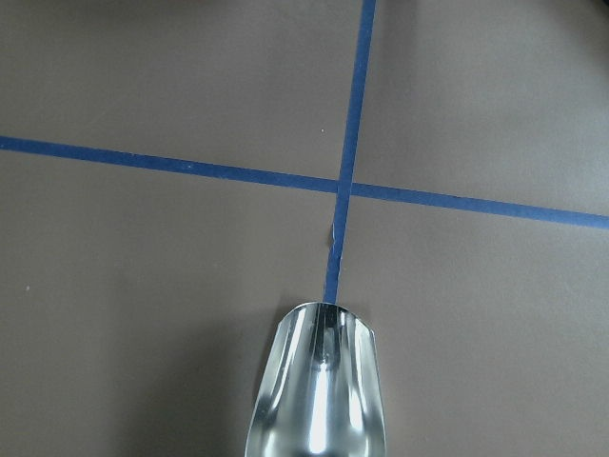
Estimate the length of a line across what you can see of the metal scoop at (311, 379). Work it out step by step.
Actual span ≈ 8.7 cm
Opposite edges: (262, 379), (378, 379)
Span in pixels = 378 - 262 = 116 px
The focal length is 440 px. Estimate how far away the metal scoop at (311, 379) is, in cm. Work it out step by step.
Distance from the camera = focal length × actual span / span in pixels = 440 × 8.7 / 116 = 33.0 cm
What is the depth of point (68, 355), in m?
0.329
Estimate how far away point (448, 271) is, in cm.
34.3
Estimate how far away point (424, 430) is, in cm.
34.3
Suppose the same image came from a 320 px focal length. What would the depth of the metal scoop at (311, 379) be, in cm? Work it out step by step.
Distance from the camera = focal length × actual span / span in pixels = 320 × 8.7 / 116 = 24.0 cm
